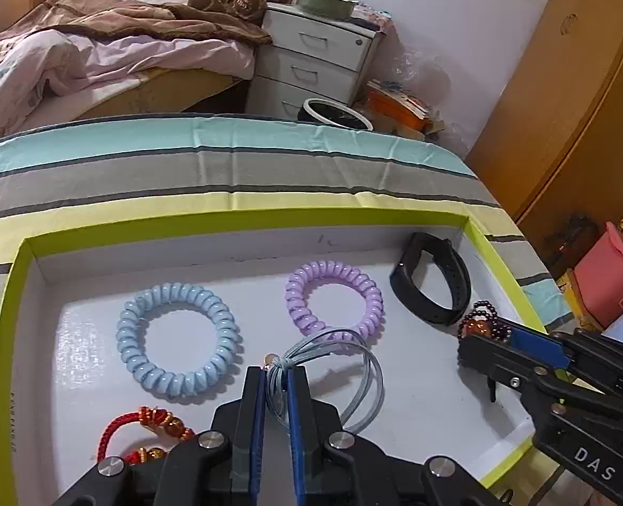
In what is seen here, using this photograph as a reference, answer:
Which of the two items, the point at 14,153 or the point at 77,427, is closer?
the point at 77,427

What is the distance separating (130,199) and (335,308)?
14.3 centimetres

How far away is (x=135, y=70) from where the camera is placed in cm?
62.6

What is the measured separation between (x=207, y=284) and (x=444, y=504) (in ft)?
0.450

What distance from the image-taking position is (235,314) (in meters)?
0.147

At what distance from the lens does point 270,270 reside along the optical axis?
171 millimetres

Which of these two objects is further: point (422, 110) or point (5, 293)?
point (422, 110)

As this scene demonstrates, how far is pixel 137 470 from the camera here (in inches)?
2.24

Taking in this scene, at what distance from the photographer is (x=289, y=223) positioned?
0.169m

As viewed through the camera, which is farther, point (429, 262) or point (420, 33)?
point (420, 33)

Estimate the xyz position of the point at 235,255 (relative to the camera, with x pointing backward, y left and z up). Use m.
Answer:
(-0.165, 0.039, -0.001)

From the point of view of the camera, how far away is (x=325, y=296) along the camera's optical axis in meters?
0.172

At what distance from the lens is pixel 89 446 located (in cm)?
8.6

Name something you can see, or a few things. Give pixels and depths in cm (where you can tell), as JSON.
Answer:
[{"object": "bed", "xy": [44, 64], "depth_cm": 36.7}, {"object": "purple coil hair tie", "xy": [334, 298]}, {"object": "striped cloth", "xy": [176, 170], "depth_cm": 21.2}, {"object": "black wristband", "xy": [433, 279], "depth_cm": 21.2}, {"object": "blue coil hair tie", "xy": [176, 332]}, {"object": "wooden wardrobe", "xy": [600, 80]}]

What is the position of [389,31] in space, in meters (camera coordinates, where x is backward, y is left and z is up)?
(-1.212, -0.378, 1.019)

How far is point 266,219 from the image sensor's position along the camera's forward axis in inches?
6.39

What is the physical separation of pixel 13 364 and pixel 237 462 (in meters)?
0.098

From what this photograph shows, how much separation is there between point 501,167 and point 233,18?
3.604 ft
